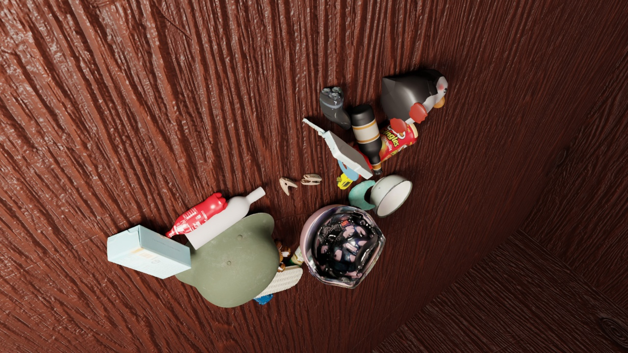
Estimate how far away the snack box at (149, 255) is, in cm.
91.3
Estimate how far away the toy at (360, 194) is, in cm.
136.9
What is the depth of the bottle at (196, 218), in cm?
95.3
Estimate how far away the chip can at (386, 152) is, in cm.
121.0
